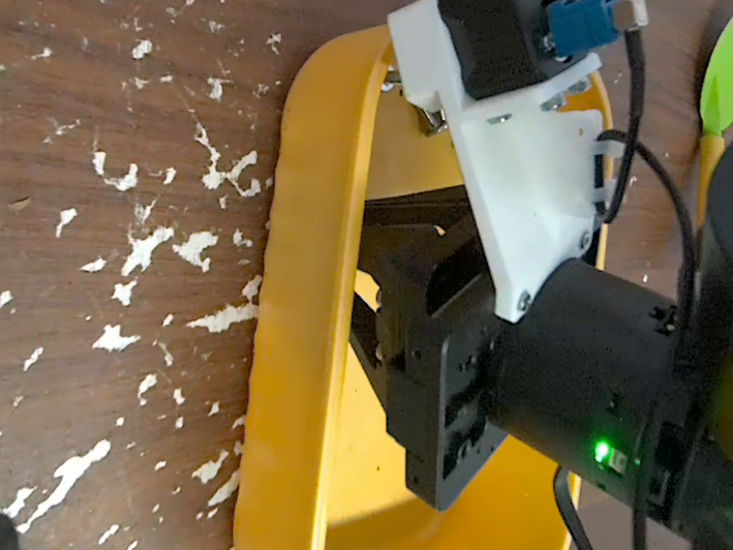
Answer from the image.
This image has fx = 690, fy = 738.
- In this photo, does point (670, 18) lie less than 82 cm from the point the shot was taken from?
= yes
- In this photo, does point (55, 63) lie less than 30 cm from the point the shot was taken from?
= yes
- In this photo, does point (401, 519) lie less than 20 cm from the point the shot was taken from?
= no
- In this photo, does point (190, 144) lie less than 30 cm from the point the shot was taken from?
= yes
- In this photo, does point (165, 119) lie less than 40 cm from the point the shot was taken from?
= yes
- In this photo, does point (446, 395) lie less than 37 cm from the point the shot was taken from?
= yes
